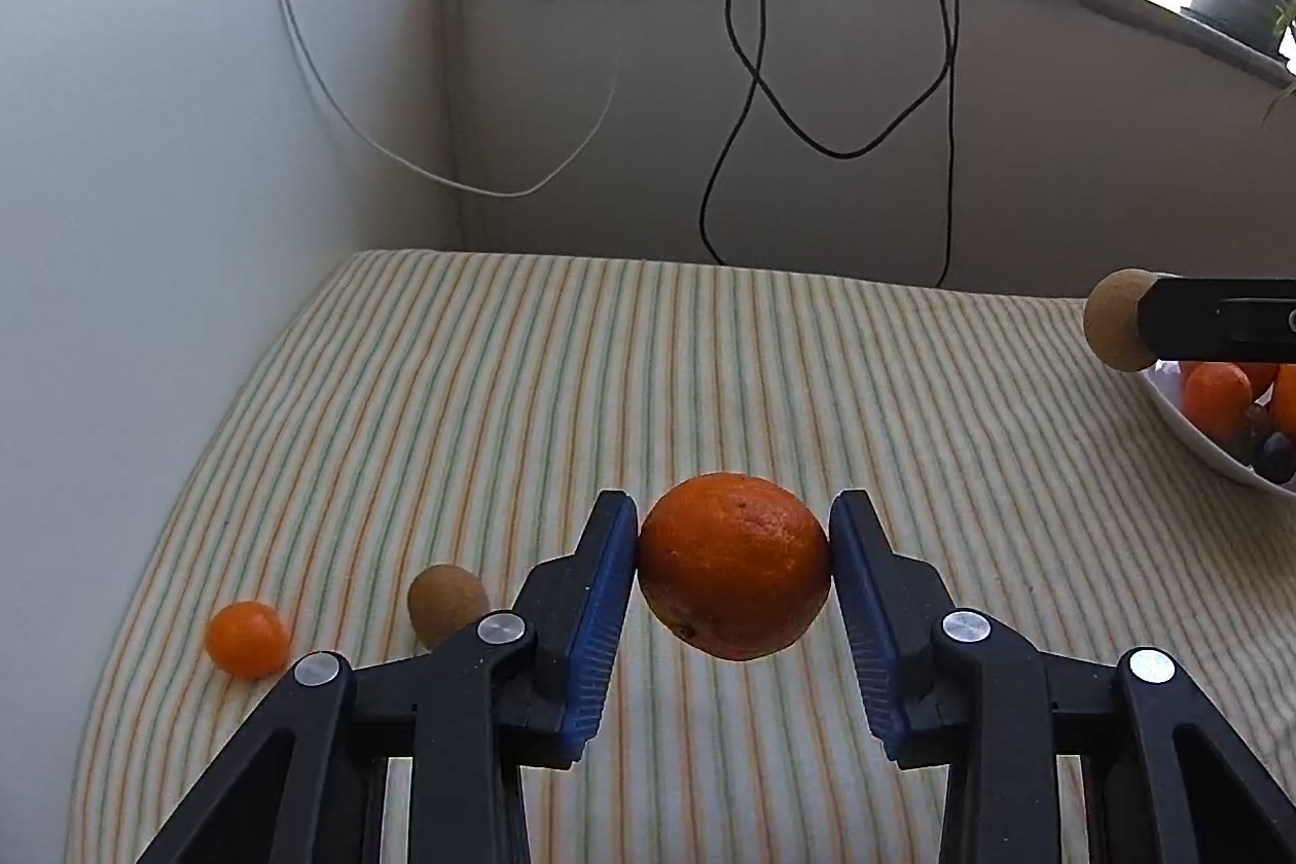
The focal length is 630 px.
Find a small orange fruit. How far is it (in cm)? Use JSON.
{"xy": [731, 554], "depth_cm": 10.3}
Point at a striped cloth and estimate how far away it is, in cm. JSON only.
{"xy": [736, 842], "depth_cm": 12.5}
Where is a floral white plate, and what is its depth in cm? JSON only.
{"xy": [1211, 453], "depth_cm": 21.5}
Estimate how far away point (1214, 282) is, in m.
0.100
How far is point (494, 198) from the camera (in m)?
0.492
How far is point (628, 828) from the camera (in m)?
0.125
